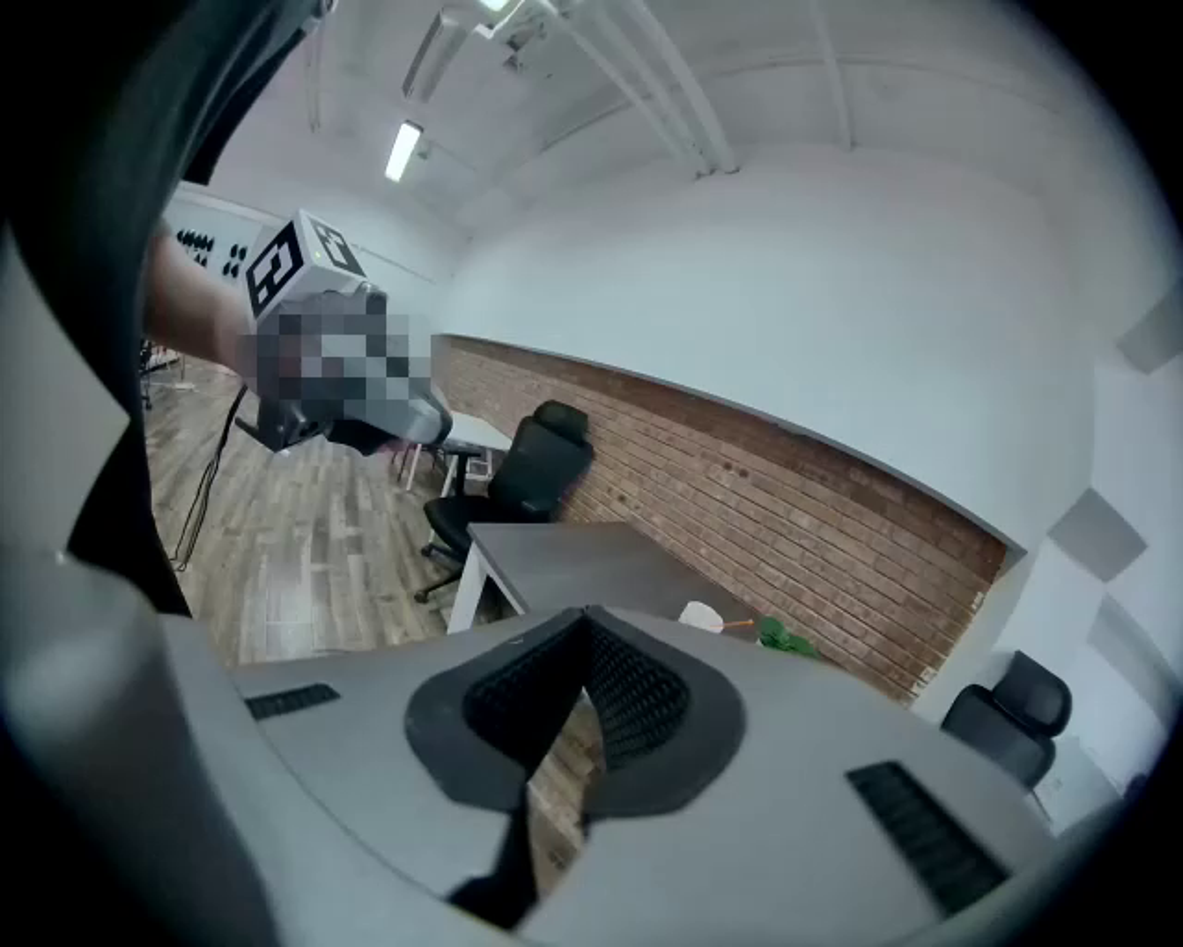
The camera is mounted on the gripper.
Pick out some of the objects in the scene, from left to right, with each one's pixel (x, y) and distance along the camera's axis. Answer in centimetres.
white table: [466, 430]; 171.2 cm
black office chair: [548, 454]; 154.6 cm
green plastic object: [771, 631]; 54.3 cm

